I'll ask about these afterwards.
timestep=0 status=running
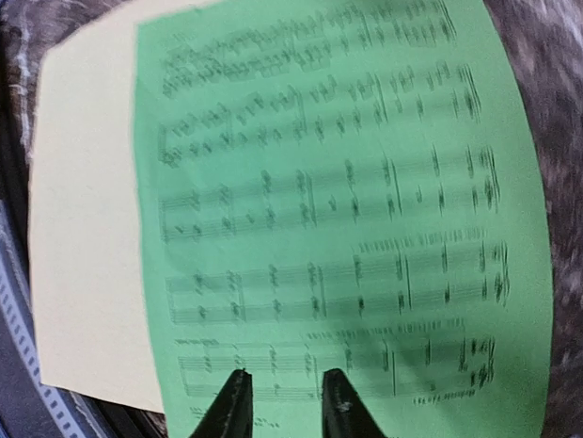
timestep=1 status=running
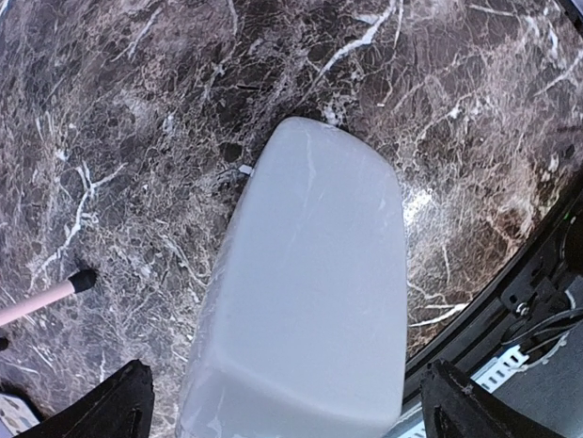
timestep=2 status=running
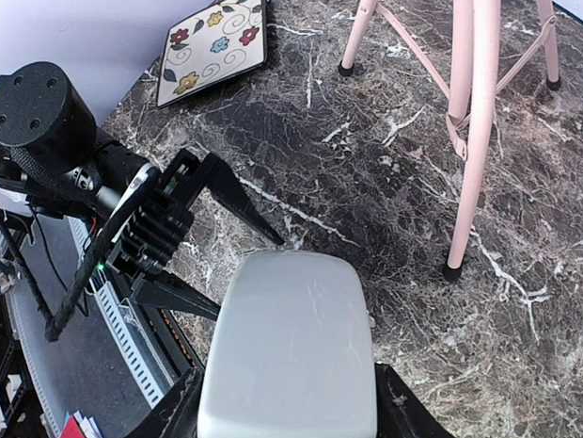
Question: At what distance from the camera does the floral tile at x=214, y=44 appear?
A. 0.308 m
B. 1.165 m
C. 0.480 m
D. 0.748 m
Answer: C

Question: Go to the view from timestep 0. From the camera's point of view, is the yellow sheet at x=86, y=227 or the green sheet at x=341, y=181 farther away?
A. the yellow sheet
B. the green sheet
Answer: A

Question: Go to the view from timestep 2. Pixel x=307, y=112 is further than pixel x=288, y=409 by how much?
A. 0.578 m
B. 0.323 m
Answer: B

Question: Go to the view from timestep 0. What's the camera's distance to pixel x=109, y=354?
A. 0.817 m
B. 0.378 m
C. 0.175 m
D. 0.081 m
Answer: C

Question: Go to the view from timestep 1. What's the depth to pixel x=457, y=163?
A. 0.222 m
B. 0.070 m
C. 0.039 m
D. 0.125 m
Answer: A

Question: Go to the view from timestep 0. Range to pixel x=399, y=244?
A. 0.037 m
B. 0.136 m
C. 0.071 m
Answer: B

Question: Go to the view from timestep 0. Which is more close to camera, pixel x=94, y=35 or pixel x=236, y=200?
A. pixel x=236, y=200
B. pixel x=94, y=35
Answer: A

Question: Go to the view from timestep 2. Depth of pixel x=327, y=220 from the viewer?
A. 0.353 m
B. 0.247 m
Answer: A

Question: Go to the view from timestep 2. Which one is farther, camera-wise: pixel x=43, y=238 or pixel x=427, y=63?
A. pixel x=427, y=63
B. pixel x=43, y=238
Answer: B

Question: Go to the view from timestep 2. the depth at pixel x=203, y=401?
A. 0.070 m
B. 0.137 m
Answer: A

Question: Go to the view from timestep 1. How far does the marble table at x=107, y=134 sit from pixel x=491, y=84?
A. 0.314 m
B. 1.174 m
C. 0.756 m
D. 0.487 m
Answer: A

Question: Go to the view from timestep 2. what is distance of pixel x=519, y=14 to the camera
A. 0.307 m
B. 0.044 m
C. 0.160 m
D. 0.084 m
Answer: A

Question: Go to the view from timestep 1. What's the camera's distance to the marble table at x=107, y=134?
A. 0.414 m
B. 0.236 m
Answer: B

